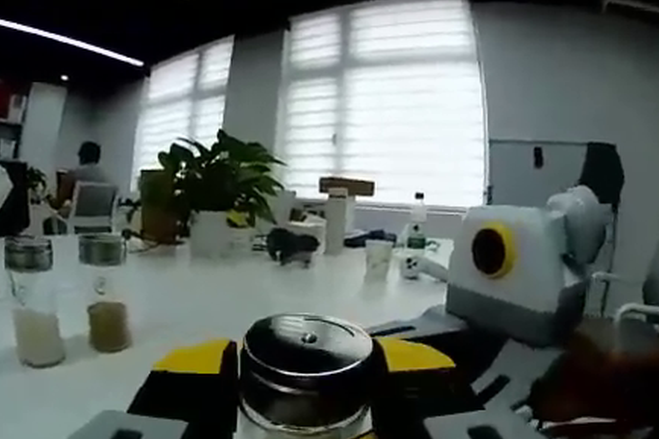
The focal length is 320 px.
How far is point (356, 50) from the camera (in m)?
2.434
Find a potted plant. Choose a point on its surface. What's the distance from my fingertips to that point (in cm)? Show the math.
Where the fingertips would meet: pixel (299, 323), depth ≈ 12.4 cm
Potted plant: pixel (208, 181), depth ≈ 87.8 cm
Forward = object depth − fingertip depth = 87.8 − 12.4 = 75.4 cm
Right of the fingertips ≈ -27.4 cm
Down from the fingertips ≈ -10.4 cm
Distance = √(forward² + right² + down²) = √(75.4² + (-27.4)² + (-10.4)²) = 80.9 cm
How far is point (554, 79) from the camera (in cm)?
159.3
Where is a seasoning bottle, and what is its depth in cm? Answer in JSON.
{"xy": [304, 394], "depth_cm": 8.3}
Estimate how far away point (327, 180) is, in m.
1.833
